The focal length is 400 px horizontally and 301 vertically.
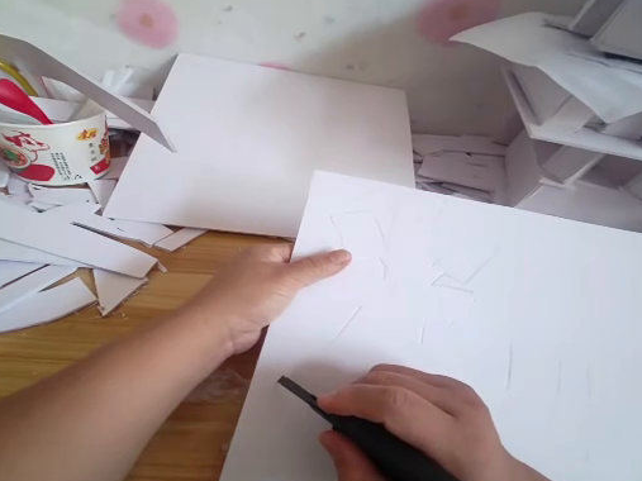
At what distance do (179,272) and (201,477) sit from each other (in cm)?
19.7

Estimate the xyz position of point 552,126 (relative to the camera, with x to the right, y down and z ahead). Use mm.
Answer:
(207, -137, 370)

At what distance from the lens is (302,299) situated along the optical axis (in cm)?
25.9

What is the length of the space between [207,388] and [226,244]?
174 millimetres

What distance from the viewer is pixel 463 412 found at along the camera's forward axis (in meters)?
0.18

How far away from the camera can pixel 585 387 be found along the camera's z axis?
10.81 inches

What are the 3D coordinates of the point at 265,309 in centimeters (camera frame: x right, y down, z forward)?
(-3.4, 5.5, 23.4)

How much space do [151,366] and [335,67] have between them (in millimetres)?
539

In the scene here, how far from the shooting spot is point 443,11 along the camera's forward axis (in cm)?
49.5

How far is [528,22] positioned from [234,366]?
1.709ft

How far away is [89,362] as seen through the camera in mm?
201

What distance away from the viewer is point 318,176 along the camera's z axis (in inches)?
11.69

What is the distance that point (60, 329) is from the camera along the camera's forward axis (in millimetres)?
276

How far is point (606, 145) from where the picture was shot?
1.225 feet

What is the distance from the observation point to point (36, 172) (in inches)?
15.27

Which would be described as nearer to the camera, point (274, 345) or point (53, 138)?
point (274, 345)

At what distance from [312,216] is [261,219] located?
0.442ft

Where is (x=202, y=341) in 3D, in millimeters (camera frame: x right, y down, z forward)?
(-67, 75, 216)

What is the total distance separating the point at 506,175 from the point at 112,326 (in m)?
0.52
